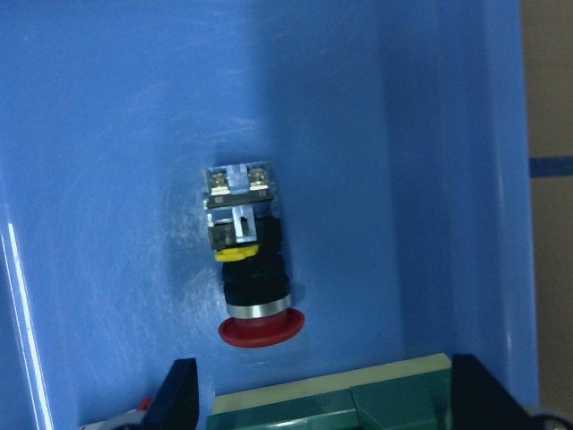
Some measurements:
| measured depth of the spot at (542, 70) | 20.0 centimeters. |
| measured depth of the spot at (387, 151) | 20.1 centimeters. |
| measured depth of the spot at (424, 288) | 20.9 centimeters. |
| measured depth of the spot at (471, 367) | 13.2 centimeters. |
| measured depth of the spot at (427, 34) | 19.5 centimeters. |
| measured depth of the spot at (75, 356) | 20.6 centimeters. |
